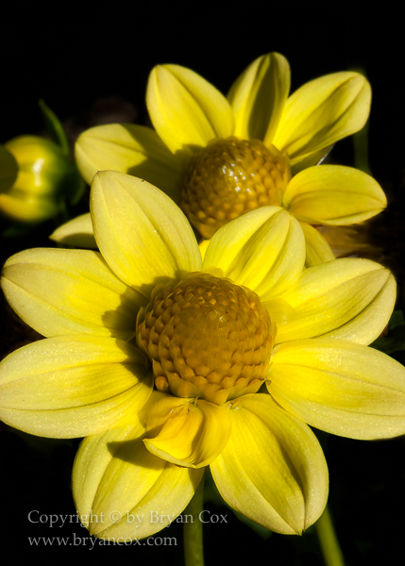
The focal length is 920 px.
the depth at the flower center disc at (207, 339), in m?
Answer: around 0.163 metres
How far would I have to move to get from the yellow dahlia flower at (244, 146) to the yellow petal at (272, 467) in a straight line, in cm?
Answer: around 7.5 centimetres
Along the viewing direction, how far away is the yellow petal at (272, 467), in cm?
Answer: around 16.3 centimetres
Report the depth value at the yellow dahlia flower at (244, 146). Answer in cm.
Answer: around 20.3 centimetres
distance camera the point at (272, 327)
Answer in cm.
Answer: around 17.1 centimetres
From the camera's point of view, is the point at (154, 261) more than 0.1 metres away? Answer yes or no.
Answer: yes
